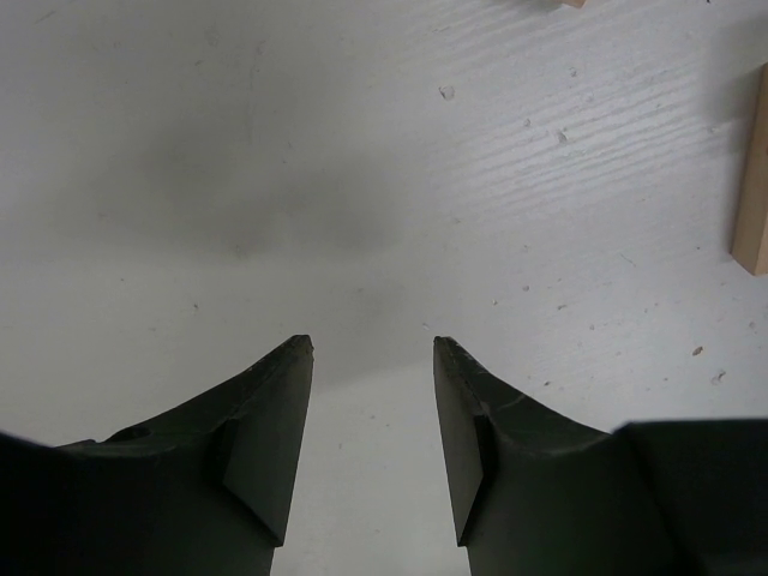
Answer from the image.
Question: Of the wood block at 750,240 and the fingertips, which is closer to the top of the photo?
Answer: The wood block at 750,240.

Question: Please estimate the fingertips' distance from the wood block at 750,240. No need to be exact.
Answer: 6 inches.

